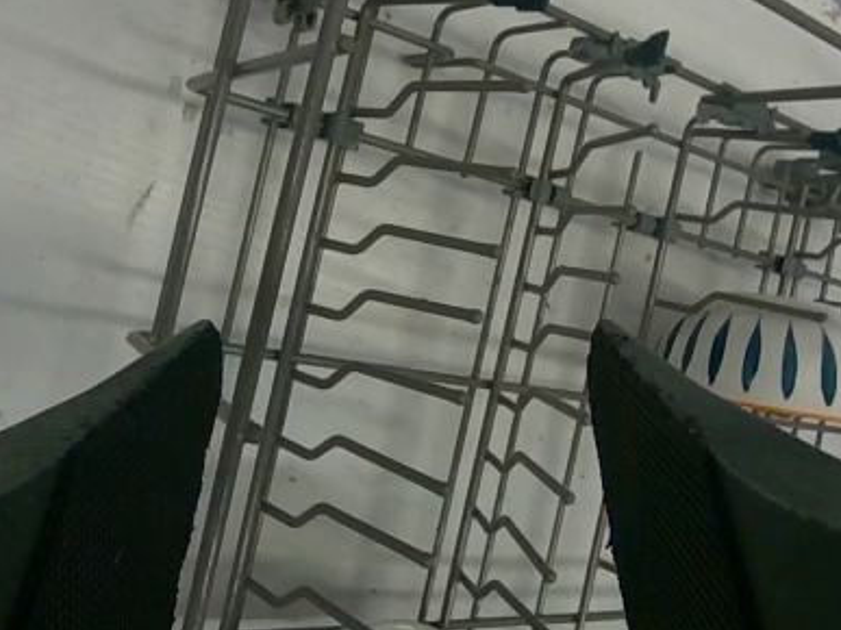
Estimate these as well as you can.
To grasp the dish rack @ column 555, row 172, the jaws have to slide right.
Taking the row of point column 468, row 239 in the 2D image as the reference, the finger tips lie below it.
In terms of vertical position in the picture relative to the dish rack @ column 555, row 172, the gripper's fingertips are further down.
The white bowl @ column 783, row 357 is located 28 cm from the end effector's fingertips.
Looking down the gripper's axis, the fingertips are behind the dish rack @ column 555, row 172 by 21 cm.
